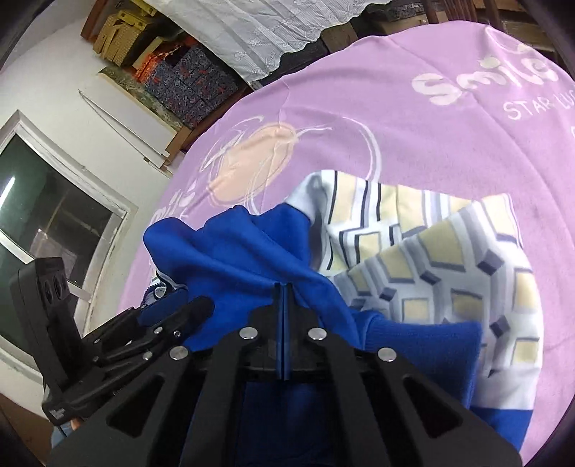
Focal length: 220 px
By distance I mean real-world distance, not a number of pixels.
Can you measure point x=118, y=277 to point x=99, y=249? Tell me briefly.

The distance from point x=118, y=277 to point x=99, y=249 is 20.8 centimetres.

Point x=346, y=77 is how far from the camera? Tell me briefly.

From the lens, point x=346, y=77 is about 25.9 centimetres away.

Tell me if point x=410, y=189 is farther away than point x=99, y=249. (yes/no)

No.

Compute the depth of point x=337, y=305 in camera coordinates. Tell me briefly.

Along the camera's viewing axis, point x=337, y=305 is 10.5 centimetres out.

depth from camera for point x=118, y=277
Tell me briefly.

Point x=118, y=277 has a depth from the camera of 93.8 centimetres.

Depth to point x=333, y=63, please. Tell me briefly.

The z-distance from the camera to point x=333, y=63 is 31.1 centimetres.

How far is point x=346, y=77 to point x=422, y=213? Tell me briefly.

Point x=346, y=77 and point x=422, y=213 are 27.1 centimetres apart.

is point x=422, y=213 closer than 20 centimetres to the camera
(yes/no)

Yes.

